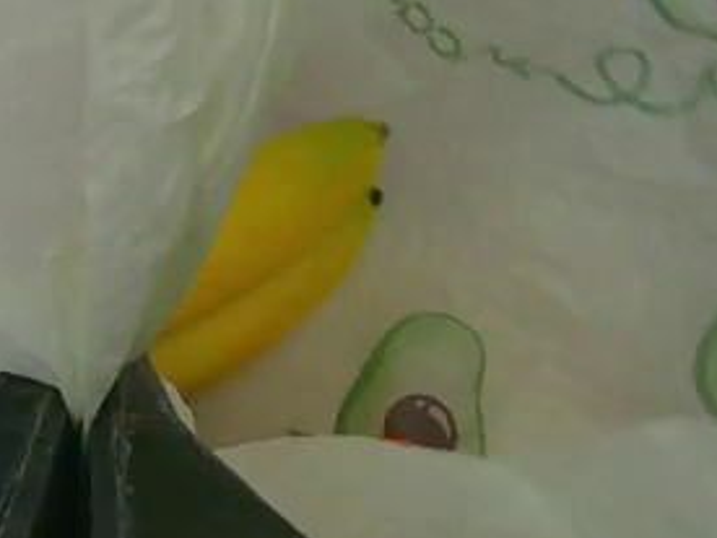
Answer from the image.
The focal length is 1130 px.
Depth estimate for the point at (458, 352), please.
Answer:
Estimated at 33.4 centimetres.
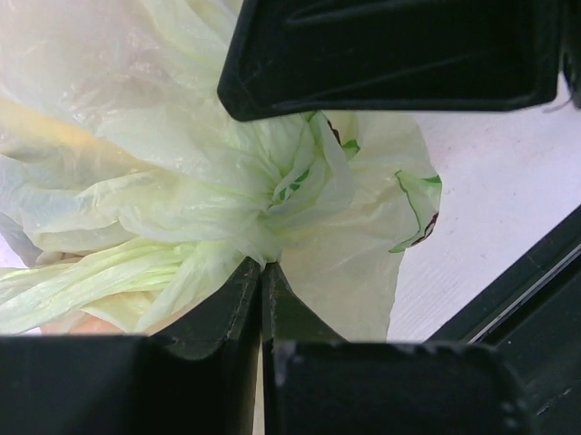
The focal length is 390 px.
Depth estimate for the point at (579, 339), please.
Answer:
Estimated at 27.5 centimetres.
